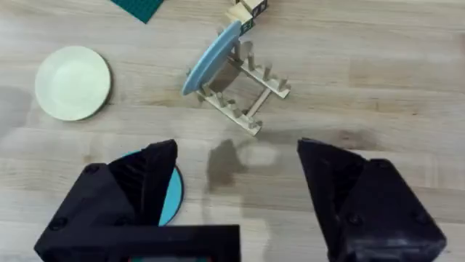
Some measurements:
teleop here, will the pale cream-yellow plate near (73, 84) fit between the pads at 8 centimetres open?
nope
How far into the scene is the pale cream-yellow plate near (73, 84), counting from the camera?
40.4 centimetres
